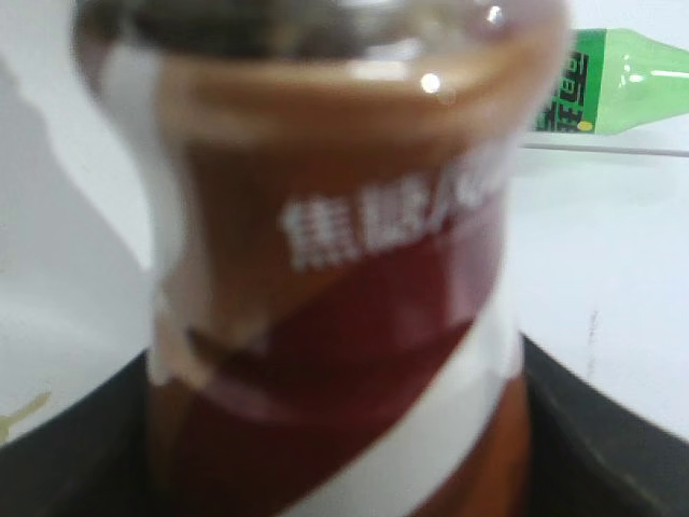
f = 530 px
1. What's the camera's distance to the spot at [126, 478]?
7.4 cm.
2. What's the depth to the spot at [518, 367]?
9.3 cm.
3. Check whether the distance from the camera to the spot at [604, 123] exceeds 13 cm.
Yes.
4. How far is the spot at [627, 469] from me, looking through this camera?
6.2 cm.
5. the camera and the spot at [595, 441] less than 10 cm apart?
Yes.
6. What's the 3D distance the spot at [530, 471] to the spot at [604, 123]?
17.7 cm.
